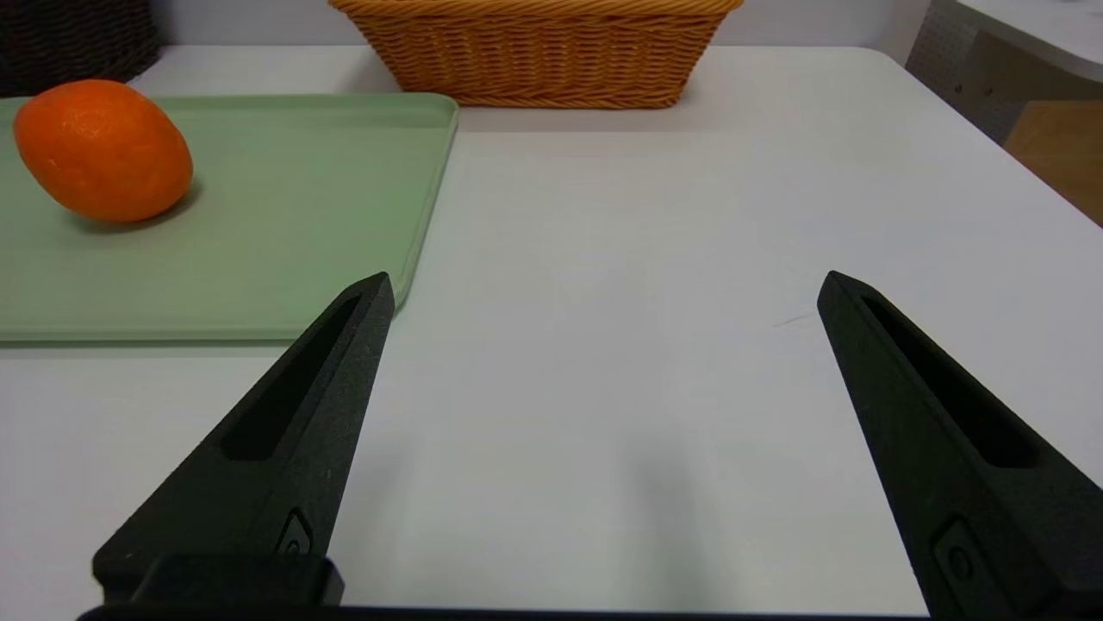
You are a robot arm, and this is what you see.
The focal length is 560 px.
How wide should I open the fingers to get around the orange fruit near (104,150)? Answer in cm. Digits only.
7
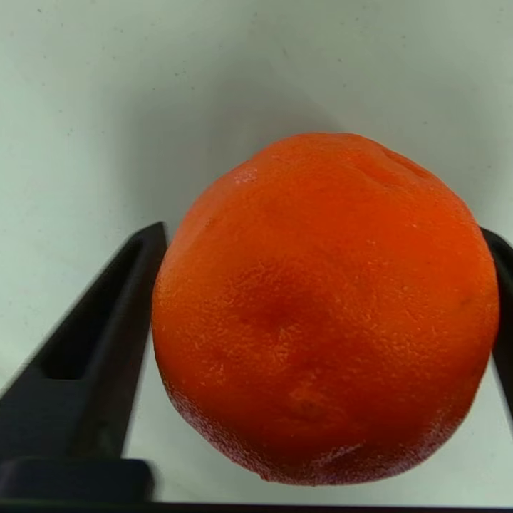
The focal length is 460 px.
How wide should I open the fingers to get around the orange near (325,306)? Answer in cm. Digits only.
6
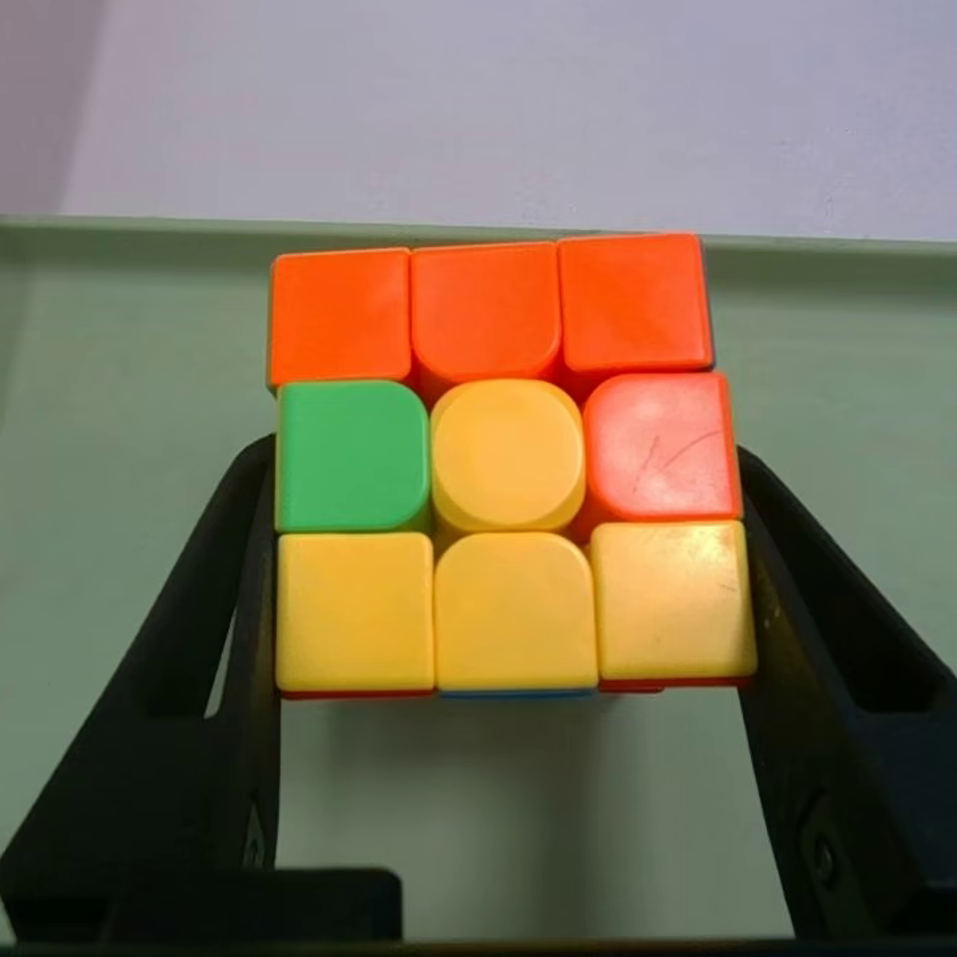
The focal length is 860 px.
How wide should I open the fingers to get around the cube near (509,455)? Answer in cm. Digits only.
2
